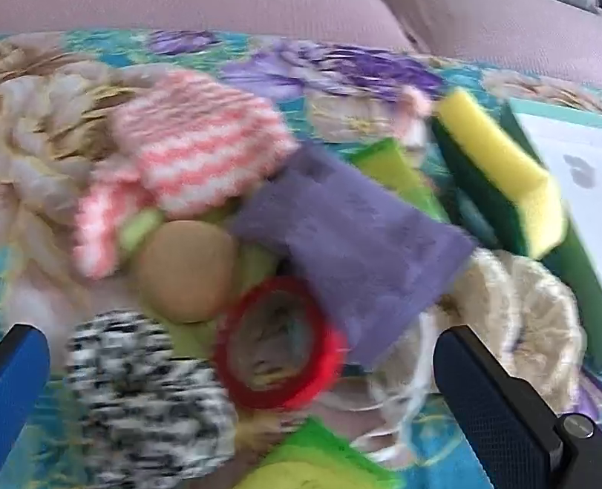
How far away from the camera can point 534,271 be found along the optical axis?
210 mm

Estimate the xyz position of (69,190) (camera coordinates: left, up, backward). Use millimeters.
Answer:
(140, 31, -251)

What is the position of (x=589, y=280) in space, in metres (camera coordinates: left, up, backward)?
(-0.166, -0.025, -0.224)

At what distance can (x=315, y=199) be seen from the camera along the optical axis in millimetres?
194

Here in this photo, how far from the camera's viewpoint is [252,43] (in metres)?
0.41

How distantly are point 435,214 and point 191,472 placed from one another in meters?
0.14

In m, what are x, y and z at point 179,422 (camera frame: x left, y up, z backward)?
(0.039, -0.060, -0.141)

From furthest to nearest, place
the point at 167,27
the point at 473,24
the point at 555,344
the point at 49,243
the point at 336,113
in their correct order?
the point at 473,24, the point at 167,27, the point at 336,113, the point at 49,243, the point at 555,344

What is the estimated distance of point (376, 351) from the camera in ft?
0.55

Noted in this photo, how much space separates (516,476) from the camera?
72 millimetres

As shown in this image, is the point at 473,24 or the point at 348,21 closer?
the point at 348,21

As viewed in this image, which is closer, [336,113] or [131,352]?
[131,352]

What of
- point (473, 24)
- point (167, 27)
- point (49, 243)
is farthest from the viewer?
point (473, 24)

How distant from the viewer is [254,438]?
0.18 metres

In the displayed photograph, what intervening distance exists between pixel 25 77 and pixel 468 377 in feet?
1.32

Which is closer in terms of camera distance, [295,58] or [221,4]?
[295,58]

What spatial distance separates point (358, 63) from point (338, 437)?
34.3 centimetres

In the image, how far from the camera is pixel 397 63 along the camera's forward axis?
41.4 cm

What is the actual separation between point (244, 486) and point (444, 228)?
0.12 meters

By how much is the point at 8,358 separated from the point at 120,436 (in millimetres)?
67

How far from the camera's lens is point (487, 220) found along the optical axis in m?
0.24

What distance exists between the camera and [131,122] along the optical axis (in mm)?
269

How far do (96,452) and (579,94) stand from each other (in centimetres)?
55.1
